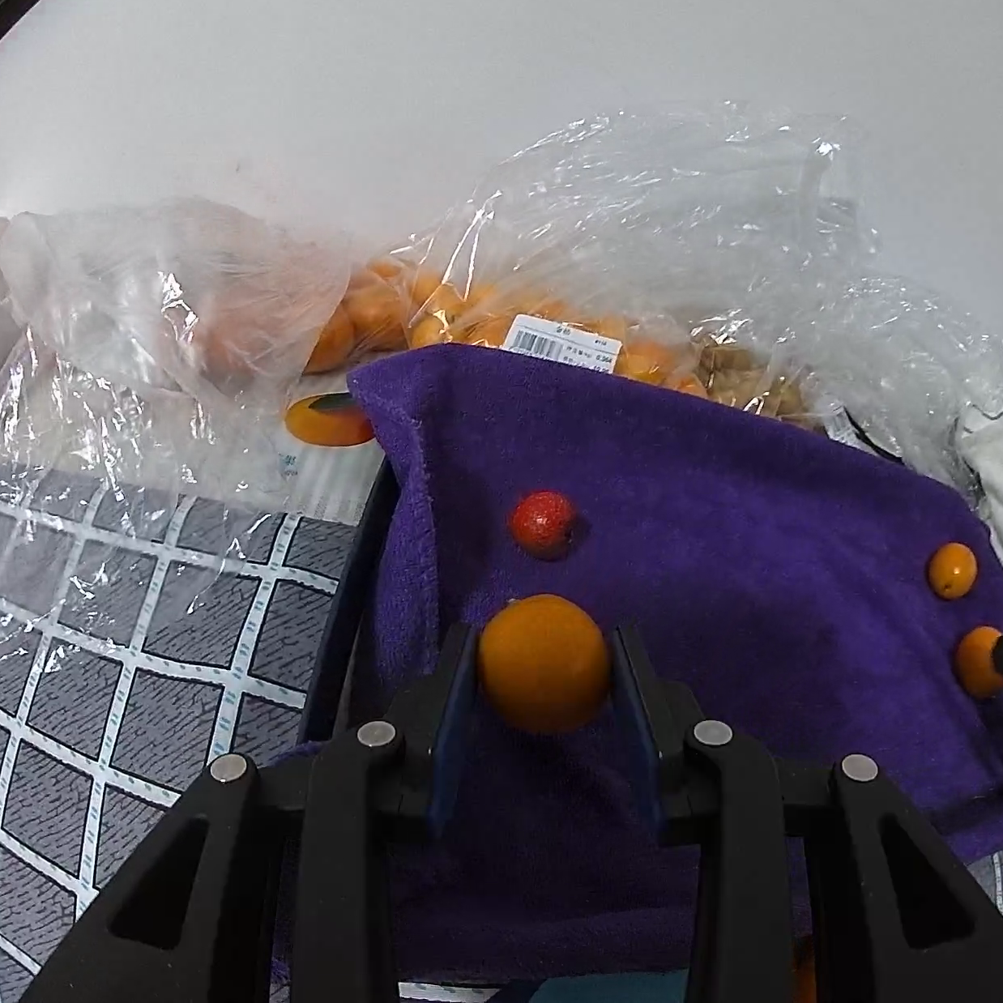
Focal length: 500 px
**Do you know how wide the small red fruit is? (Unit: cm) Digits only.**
2.1

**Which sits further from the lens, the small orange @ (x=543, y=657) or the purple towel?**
purple towel

